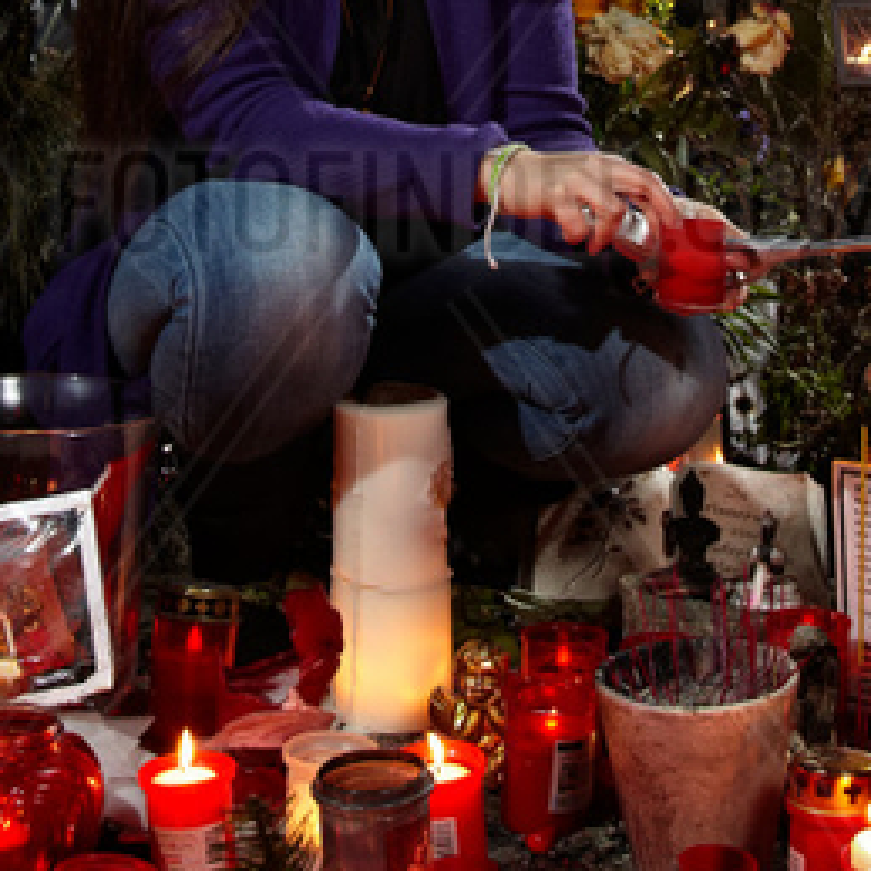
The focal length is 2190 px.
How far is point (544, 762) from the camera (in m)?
2.047
